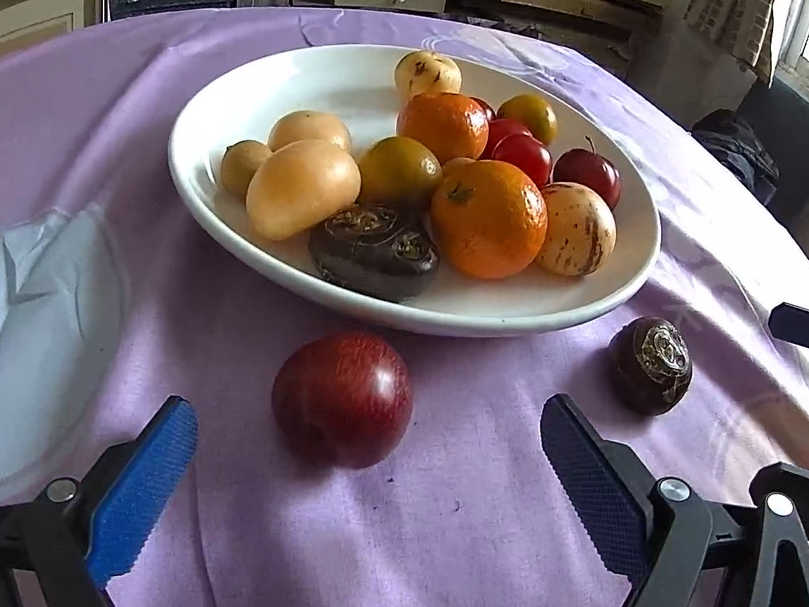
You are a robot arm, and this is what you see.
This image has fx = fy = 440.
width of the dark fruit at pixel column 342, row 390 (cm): 3.9
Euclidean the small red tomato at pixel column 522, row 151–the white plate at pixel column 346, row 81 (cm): 15.6
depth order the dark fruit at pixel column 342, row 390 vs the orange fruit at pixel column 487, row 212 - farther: orange fruit
